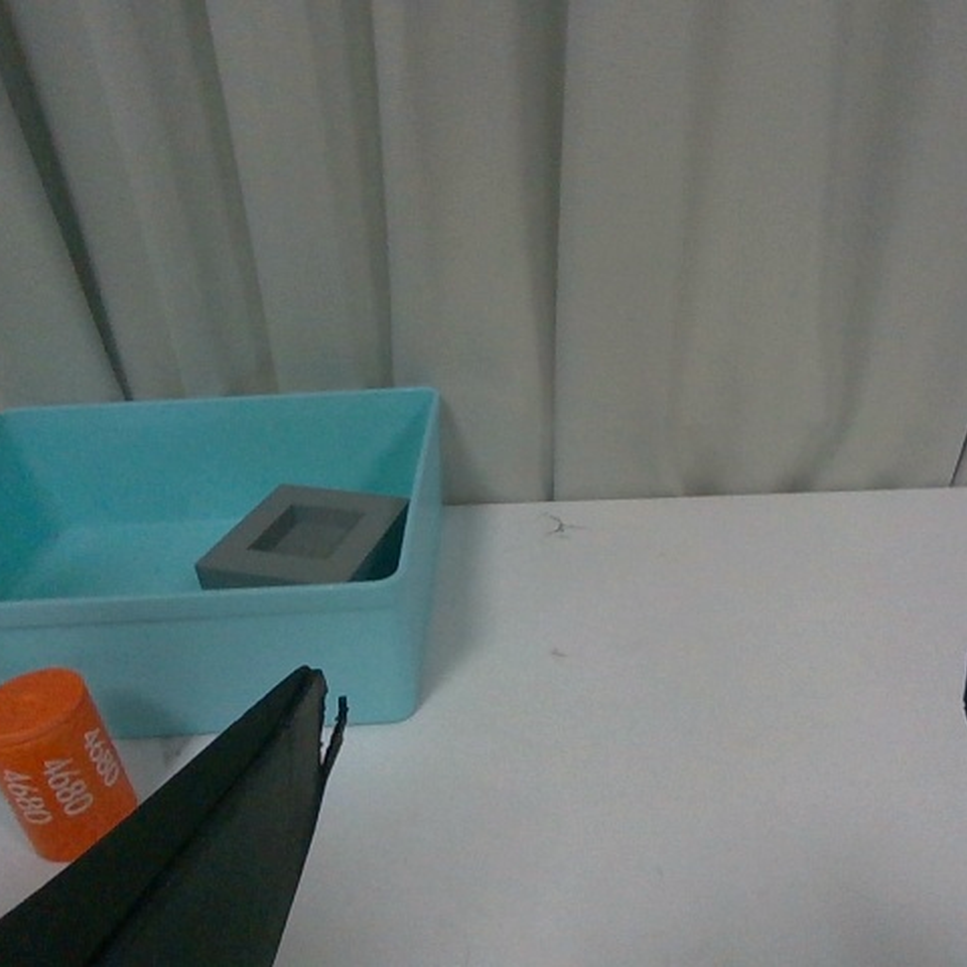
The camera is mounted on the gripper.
Input: Should the end effector go left or right so it's aligned with the orange cylinder at pixel (39, 736)?
A. right B. left
Output: B
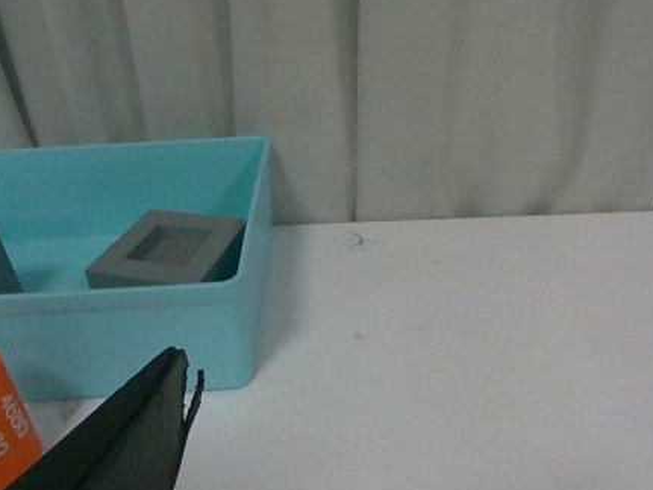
Input: Should the end effector go left or right so it's aligned with the box at pixel (70, 339)?
A. right B. left
Output: B
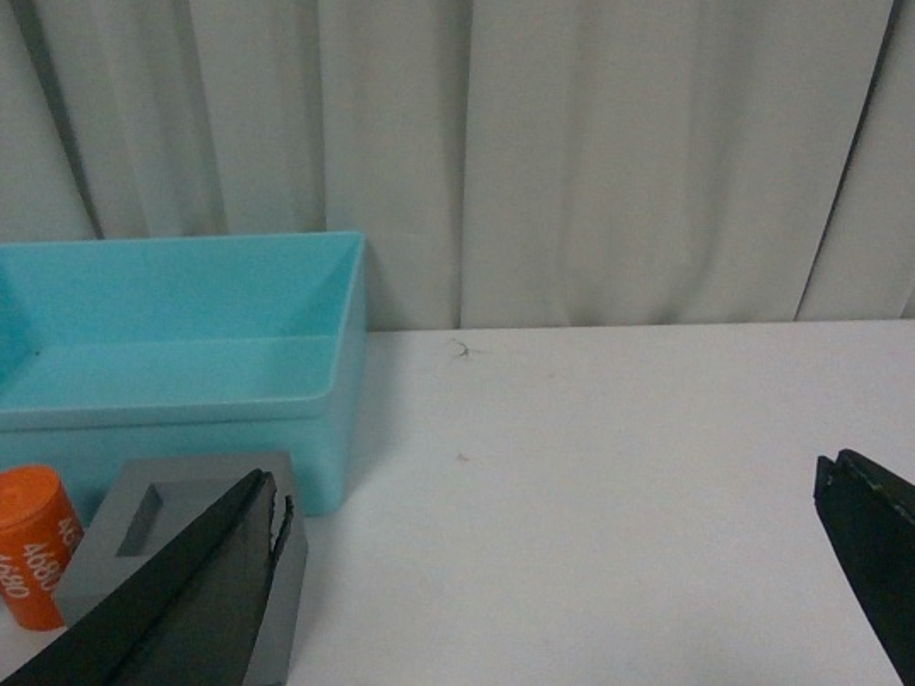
Input: Should the end effector go left or right so it's aligned with the orange cylinder at pixel (17, 518)?
A. left B. right
Output: A
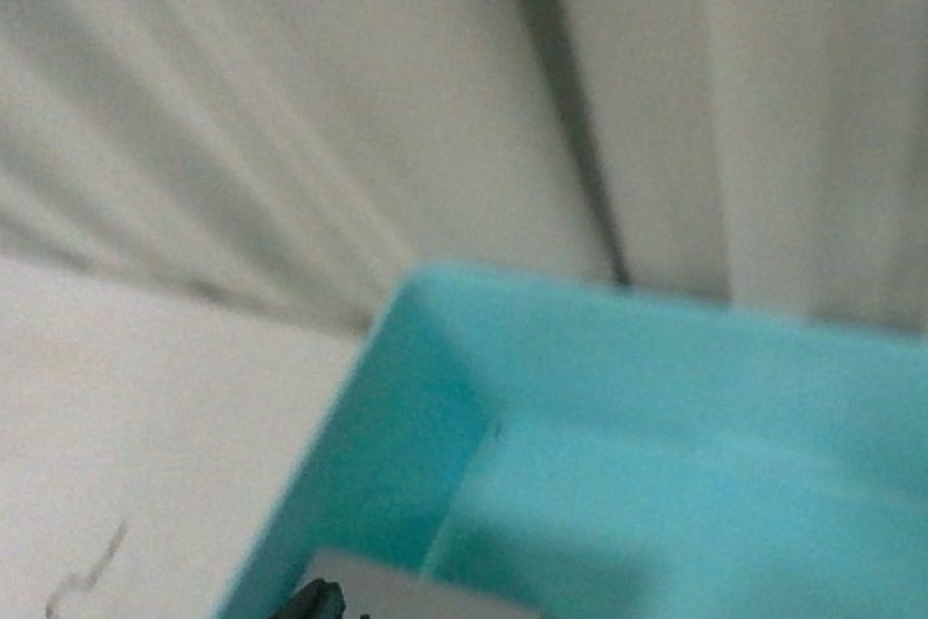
Input: Should the end effector go left or right so it's aligned with the box at pixel (783, 525)?
A. left B. right
Output: B
